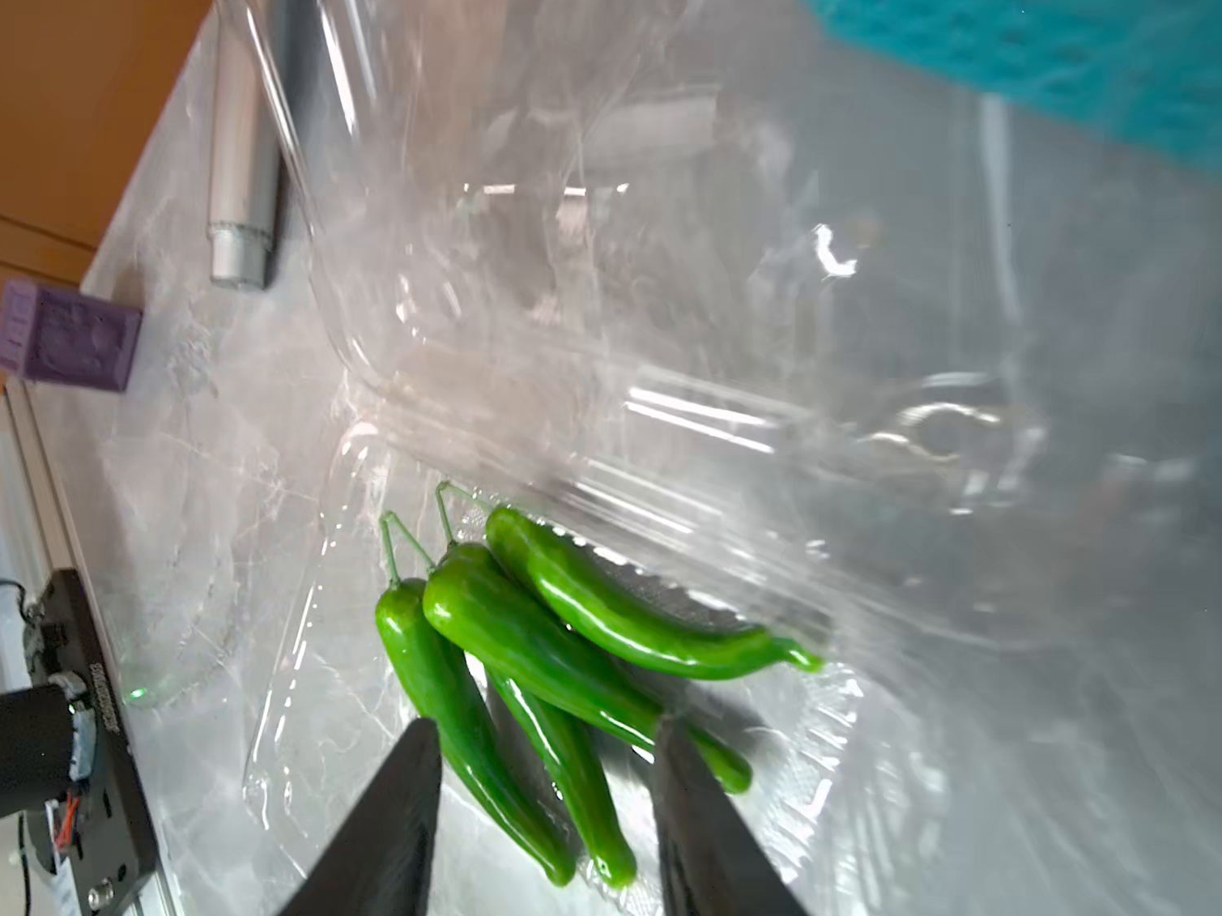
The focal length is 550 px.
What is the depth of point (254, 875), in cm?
25.3
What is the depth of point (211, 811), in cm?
27.4
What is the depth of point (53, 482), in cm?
41.1
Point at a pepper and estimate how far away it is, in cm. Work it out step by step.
Position in the image: (545, 561)
Edges: (489, 547), (754, 671)
Apparent size = √((754 − 489)² + (671 − 547)²) = 293 px
Physical size ≈ 8.5 cm
Depth = focal length × physical size / apparent size = 550 × 8.5 / 293 = 16.0 cm
